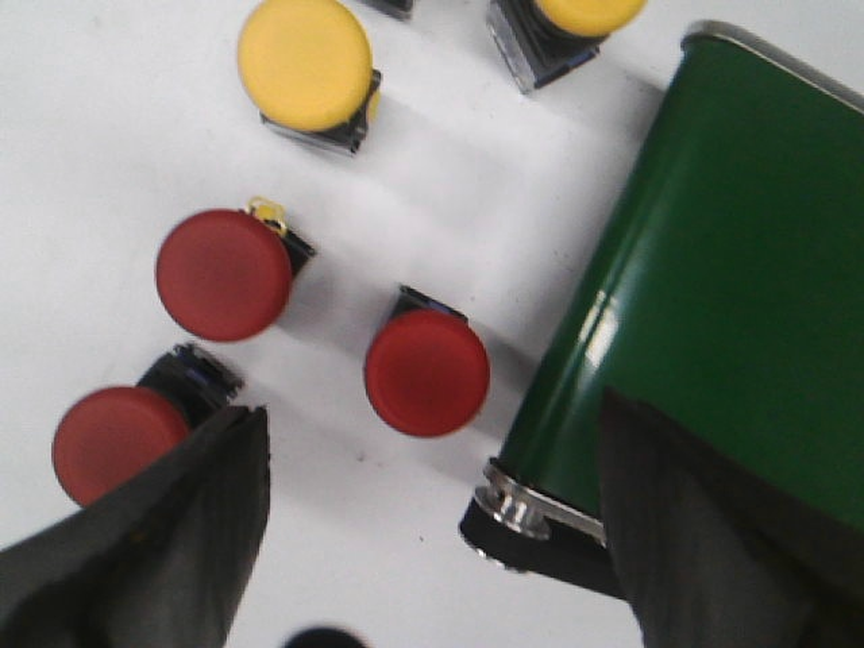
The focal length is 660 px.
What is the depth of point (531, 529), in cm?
20.9
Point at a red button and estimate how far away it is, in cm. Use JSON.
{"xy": [223, 269], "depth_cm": 19.3}
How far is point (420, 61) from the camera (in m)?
0.266
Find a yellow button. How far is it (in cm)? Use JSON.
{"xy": [304, 53], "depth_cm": 19.0}
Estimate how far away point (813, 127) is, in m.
0.209
